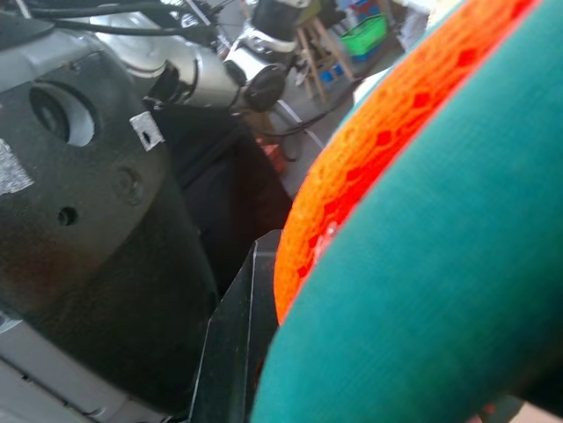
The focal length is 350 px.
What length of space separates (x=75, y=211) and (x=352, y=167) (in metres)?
0.17

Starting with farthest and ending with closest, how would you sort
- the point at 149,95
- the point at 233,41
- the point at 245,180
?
the point at 245,180, the point at 233,41, the point at 149,95

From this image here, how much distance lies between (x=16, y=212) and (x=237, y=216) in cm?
51.5

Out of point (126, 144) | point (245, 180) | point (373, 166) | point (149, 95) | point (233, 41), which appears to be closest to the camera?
point (373, 166)

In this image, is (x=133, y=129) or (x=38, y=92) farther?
(x=133, y=129)

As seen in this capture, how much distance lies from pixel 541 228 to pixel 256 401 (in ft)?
0.19

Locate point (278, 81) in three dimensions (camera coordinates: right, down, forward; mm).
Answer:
(2, -164, 438)

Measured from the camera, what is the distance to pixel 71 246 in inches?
7.16

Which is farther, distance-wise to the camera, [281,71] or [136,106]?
[281,71]

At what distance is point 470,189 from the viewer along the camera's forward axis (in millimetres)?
49

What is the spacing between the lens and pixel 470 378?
50 mm

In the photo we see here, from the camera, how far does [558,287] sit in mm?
46

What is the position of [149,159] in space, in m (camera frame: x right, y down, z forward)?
(-0.091, -0.038, 0.249)

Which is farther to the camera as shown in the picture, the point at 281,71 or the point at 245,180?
the point at 245,180

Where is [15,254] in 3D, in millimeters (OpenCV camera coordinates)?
(-121, 20, 159)

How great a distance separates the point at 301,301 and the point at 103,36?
11.09 inches

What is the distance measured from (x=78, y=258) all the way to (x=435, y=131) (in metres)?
0.19

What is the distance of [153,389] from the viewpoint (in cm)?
24.1

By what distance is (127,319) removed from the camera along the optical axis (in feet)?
0.72

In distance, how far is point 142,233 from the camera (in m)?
0.23

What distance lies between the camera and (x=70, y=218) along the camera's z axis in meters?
0.18

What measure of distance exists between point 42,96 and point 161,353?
18.2 cm

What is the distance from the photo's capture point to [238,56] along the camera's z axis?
1.333 ft
